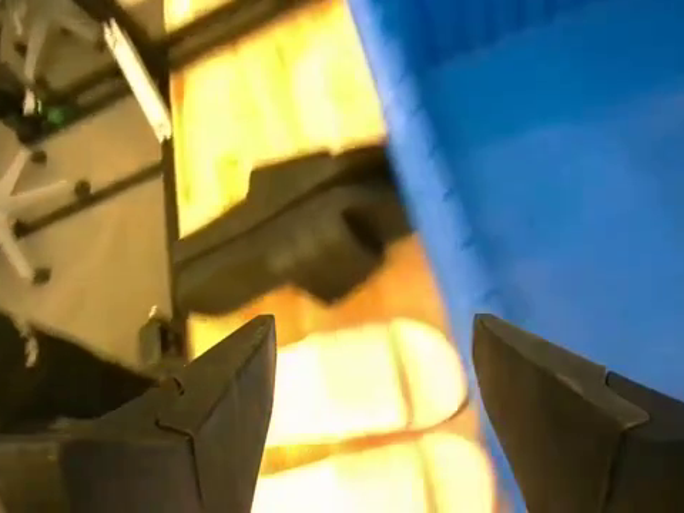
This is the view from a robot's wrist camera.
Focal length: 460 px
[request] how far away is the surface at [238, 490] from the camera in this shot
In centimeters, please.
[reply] 7.7 cm
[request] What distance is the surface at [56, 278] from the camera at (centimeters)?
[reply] 184.5 cm
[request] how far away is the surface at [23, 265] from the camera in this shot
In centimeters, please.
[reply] 186.4 cm
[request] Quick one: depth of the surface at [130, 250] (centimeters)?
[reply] 175.5 cm
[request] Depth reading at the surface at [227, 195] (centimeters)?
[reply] 56.9 cm
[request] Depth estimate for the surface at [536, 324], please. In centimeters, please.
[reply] 39.1 cm
